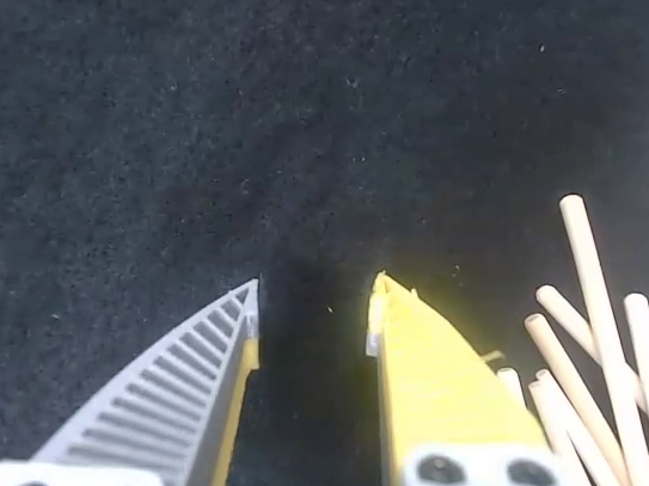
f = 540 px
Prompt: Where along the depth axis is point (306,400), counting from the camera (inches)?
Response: 5.6 in

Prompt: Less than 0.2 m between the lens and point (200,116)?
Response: yep

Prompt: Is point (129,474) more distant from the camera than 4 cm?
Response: yep

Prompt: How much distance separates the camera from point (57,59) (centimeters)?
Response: 13.6 cm

